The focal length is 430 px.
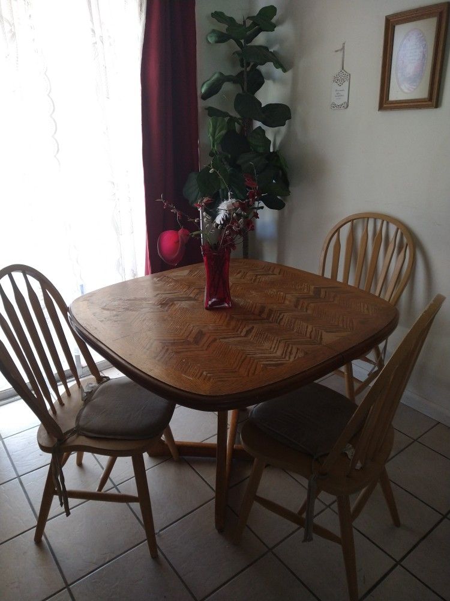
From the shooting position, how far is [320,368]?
1203 mm

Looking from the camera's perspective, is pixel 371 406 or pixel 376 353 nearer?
pixel 371 406

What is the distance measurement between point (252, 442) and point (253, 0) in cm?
259

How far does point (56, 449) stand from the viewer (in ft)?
4.49

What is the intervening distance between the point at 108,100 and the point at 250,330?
5.16 feet

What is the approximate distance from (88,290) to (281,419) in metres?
1.50

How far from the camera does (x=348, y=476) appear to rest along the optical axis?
122 cm

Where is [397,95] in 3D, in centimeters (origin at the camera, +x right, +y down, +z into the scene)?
(79, -94, 197)

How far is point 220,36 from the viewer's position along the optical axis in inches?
93.0

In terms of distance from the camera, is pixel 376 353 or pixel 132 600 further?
pixel 376 353

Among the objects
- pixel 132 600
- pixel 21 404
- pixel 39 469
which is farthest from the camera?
pixel 21 404

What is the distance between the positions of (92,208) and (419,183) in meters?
1.67

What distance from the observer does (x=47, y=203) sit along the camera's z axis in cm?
221

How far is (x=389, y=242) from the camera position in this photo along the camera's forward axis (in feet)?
7.10

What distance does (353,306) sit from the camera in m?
1.58

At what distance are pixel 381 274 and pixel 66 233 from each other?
1.62 metres

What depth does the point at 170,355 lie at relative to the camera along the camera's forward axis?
127 cm

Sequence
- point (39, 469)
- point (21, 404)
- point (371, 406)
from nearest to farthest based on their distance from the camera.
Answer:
point (371, 406), point (39, 469), point (21, 404)

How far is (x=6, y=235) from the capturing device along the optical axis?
2.15 meters

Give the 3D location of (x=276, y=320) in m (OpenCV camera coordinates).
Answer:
(0.18, 0.07, 1.49)

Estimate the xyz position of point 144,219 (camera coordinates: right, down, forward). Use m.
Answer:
(-0.48, -0.49, 2.61)

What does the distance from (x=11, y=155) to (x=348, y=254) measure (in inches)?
68.0

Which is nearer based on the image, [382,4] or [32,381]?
[32,381]
